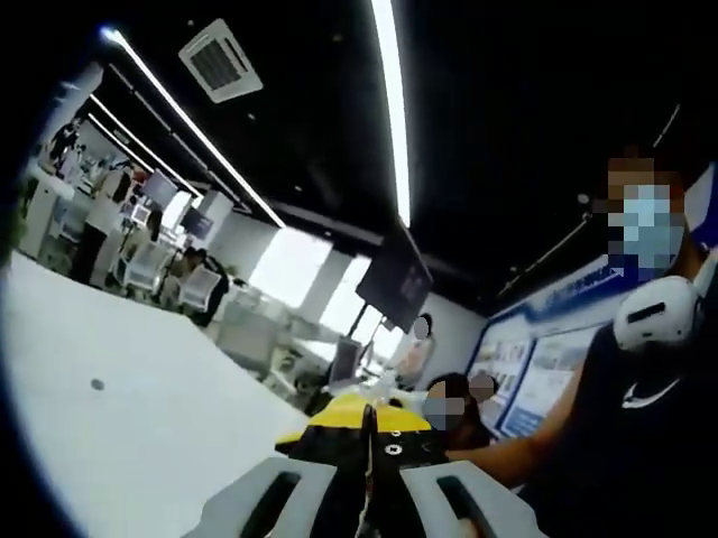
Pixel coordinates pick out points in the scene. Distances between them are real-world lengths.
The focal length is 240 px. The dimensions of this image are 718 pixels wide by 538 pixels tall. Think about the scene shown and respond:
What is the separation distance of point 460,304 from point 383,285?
161.25 inches

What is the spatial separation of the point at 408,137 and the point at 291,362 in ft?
7.620

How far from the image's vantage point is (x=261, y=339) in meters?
1.528

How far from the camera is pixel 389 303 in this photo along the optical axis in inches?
41.84

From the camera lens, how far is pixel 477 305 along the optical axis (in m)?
4.456

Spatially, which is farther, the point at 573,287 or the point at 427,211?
the point at 427,211

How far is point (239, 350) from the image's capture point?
4.520ft

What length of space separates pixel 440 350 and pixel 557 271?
8.856 ft

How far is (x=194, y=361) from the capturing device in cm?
66.0

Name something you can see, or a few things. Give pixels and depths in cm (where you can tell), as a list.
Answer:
- table (135,392)
- black shirt (645,415)
- monitor (395,275): 102.0 cm

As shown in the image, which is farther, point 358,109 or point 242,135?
point 242,135

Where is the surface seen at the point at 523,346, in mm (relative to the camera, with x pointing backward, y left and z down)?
(-2354, -1810, 641)

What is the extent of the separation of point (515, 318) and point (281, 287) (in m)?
4.705

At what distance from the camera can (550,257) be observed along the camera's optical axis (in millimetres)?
2262

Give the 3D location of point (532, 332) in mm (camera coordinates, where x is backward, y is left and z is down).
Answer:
(-2297, -1892, 462)

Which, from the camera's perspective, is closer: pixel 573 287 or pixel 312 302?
pixel 573 287

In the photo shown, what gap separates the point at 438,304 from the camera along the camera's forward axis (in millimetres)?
4719

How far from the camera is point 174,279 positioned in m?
2.236
